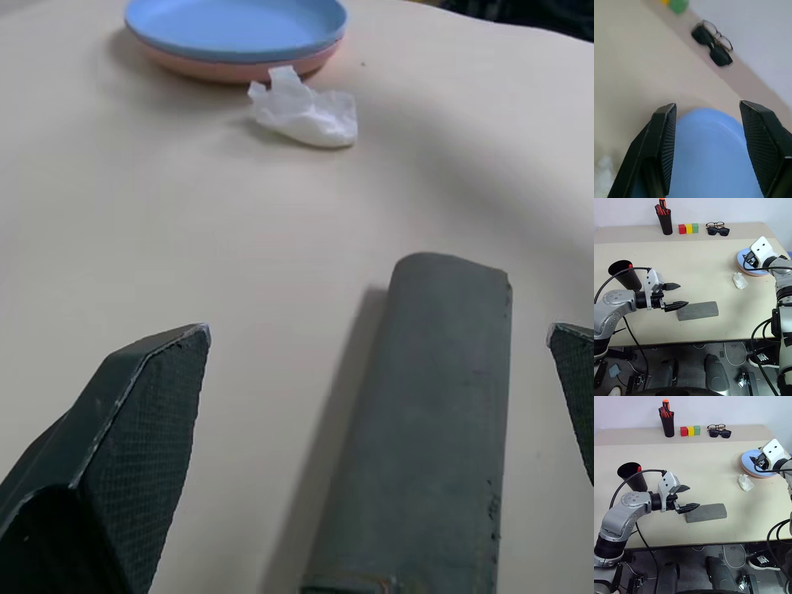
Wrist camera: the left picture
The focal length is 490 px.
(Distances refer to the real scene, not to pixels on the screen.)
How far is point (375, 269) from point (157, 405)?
198 mm

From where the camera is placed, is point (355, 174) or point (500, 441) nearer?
point (500, 441)

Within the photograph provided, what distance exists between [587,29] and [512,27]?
0.480 meters

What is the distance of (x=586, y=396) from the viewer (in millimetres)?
83

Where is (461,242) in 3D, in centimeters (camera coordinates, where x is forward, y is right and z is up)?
(28.1, 9.7, 3.2)

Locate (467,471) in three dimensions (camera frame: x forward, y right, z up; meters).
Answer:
(0.153, 0.055, -0.056)

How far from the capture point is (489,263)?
26.9 centimetres

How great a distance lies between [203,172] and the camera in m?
0.321

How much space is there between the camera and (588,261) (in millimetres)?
276

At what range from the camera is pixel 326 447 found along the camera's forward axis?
19.1 cm

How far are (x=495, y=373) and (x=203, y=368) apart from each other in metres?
0.128

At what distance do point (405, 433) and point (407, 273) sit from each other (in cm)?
8.4

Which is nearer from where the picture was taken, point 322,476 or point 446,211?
point 322,476

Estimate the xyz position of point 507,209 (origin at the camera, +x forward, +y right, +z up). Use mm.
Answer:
(306, 136, 57)

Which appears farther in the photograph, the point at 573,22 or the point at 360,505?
the point at 573,22

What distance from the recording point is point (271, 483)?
0.180m

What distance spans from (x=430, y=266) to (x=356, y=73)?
10.89 inches

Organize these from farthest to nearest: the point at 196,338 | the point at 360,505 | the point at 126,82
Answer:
the point at 126,82 → the point at 360,505 → the point at 196,338

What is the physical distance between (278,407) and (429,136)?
25.6 centimetres

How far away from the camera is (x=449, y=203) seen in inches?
12.08

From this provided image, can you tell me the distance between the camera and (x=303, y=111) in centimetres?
33.5

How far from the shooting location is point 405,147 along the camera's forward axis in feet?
1.151

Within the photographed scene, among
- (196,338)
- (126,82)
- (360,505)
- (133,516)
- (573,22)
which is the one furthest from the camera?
(573,22)
